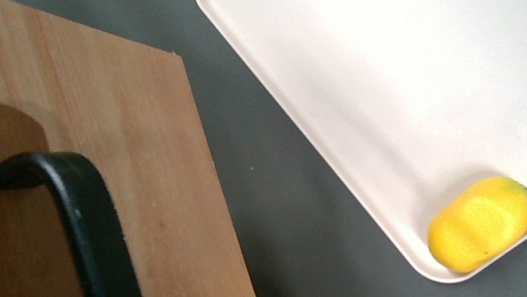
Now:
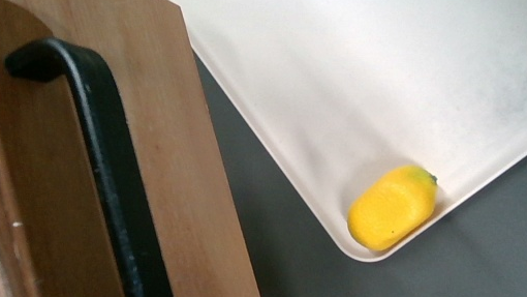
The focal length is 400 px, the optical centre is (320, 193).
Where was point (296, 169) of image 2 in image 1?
[360, 182]
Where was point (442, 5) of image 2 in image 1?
out of view
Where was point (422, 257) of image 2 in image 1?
[509, 275]
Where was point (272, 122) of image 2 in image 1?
[331, 132]
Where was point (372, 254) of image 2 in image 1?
[453, 274]
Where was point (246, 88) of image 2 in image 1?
[300, 96]
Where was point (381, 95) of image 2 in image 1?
[458, 99]
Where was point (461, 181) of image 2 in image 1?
out of view
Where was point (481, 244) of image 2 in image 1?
out of view
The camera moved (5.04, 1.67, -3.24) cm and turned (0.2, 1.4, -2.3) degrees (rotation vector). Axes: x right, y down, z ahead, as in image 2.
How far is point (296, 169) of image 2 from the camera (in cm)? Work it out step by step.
Match in image 1: (360, 182)
Lens distortion: small
With the camera's turn undone = (360, 182) rotated by (-0.2, -1.4, 2.3) degrees = (351, 185)
Parallax in x = 351 - 296 = 55 px
Pixels from centre = 351 - 320 = 31 px
Depth = (focal length × move right - pixels from centre × move ahead) / parallax = (400 × 5.04 - 31 × (-3.24)) / 55 = (2016 - (-100.44)) / 55 = 2116.44 / 55 = 38.5 cm
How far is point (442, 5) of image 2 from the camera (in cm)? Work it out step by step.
Match in image 1: out of view, so can't triangulate
Estimated depth ≈ 32.2 cm
